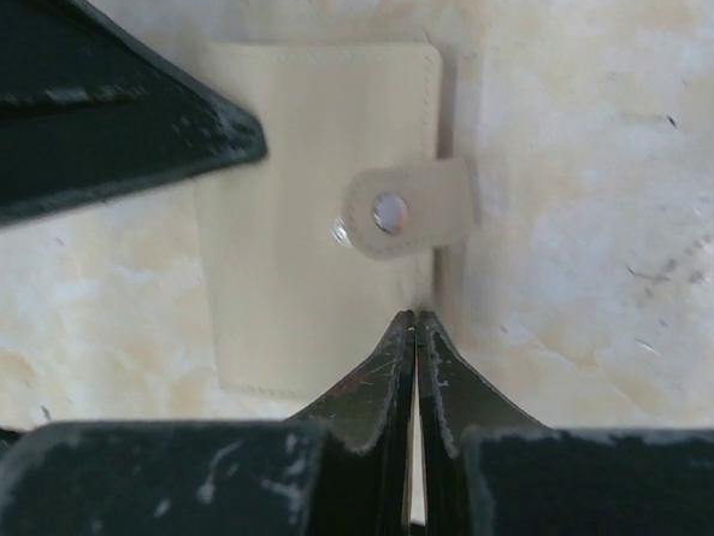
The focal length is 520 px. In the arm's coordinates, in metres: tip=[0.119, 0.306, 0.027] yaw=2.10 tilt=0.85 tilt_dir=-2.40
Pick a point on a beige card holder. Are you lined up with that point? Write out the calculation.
Beige card holder: pixel (310, 292)
Going straight down, the gripper lands at: (431, 312)
Offset right in the image ≈ -0.038 m
Offset up in the image ≈ 0.006 m
Image right, in the arm's axes = (cos(yaw), sin(yaw)) = (cos(2.10), sin(2.10)) = (-0.505, 0.863)
Image up, in the arm's axes = (-sin(yaw), cos(yaw)) = (-0.863, -0.505)
Move = offset right × image right + offset up × image up = -0.038 × (-0.505, 0.863) + 0.006 × (-0.863, -0.505) = (0.014, -0.036) m
Goal = tip + move = (0.119, 0.306) + (0.014, -0.036) = (0.133, 0.270) m
Length of the move = √(0.014² + (-0.036)²) = 0.039 m
Lined up (within 0.02 m)? 0.039 ≥ 0.02, so no
